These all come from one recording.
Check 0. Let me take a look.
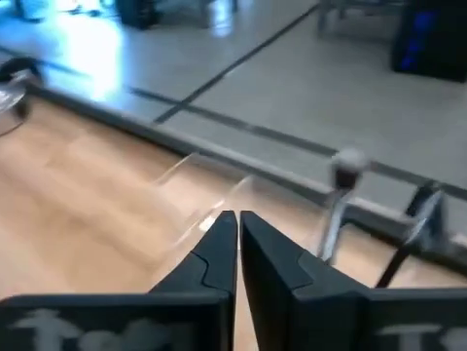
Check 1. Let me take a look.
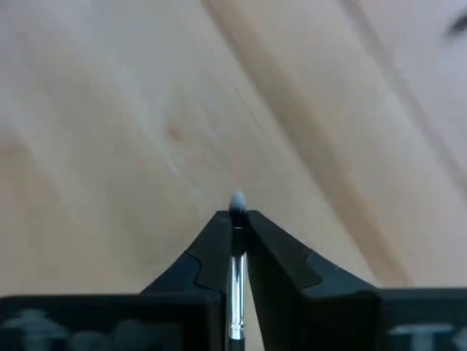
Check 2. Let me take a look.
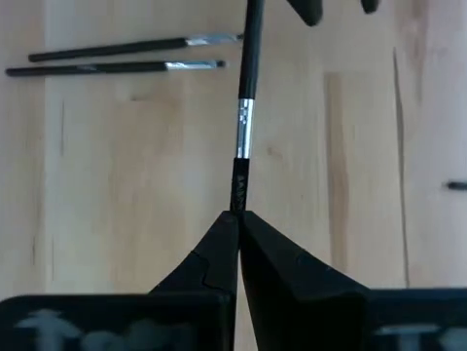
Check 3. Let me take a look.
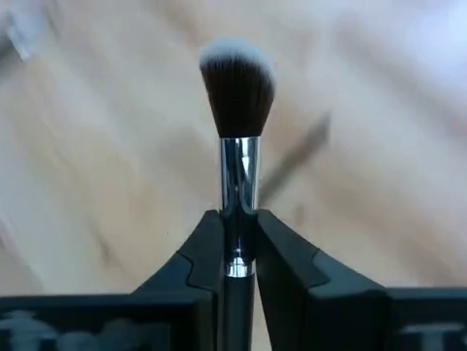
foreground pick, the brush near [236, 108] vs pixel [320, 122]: the brush near [236, 108]
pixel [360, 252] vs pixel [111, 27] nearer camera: pixel [360, 252]
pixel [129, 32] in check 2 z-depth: 20 cm
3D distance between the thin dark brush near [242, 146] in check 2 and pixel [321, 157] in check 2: 10 cm
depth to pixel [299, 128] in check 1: 13 cm
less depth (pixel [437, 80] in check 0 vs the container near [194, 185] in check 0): the container near [194, 185] in check 0
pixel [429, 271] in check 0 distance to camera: 27 cm
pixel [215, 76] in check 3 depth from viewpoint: 9 cm
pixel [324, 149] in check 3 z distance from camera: 20 cm
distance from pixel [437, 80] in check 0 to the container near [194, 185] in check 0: 235 cm
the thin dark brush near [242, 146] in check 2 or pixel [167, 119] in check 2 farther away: pixel [167, 119] in check 2
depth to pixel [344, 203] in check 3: 19 cm
